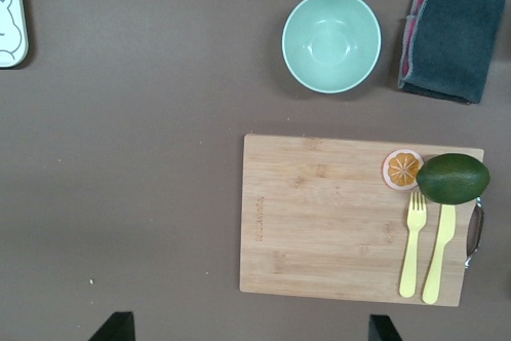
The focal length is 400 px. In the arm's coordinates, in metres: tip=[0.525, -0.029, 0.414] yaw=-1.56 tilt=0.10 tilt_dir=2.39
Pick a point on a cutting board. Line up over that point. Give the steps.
Cutting board: pixel (323, 228)
Spot straight below the gripper: (289, 169)
Offset right in the picture ≈ 0.047 m
Offset up in the picture ≈ -0.088 m
Picture right, in the arm's axes = (cos(yaw), sin(yaw)) = (cos(-1.56), sin(-1.56)) = (0.011, -1.000)
Picture up, in the arm's axes = (-sin(yaw), cos(yaw)) = (1.000, 0.011)
Move = offset right · picture right + offset up · picture up = 0.047 · (0.011, -1.000) + (-0.088) · (1.000, 0.011) = (-0.087, -0.048) m
Goal = tip + move = (0.525, -0.029) + (-0.087, -0.048) = (0.438, -0.077) m
Distance to move = √((-0.087)² + (-0.048)²) = 0.099 m
Lined up to begin with (within 0.02 m)? 0.099 ≥ 0.02, so no
